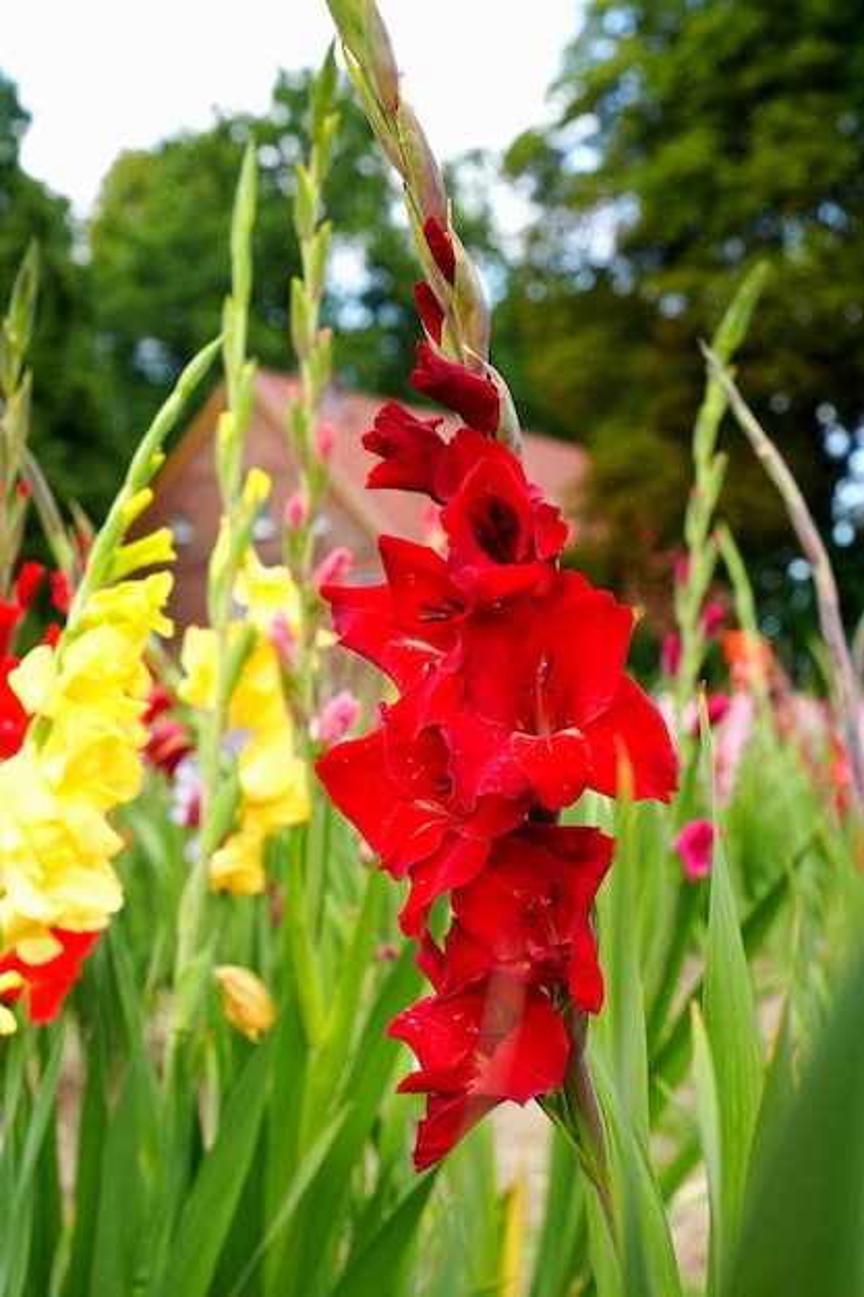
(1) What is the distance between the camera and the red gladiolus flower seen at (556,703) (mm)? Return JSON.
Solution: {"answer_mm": 784}
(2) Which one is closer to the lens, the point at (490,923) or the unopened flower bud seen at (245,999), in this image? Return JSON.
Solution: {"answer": "point at (490,923)"}
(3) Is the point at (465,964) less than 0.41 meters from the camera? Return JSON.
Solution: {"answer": false}
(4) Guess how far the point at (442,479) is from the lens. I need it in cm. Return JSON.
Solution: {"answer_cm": 78.1}
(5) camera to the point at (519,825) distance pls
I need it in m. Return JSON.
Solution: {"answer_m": 0.766}
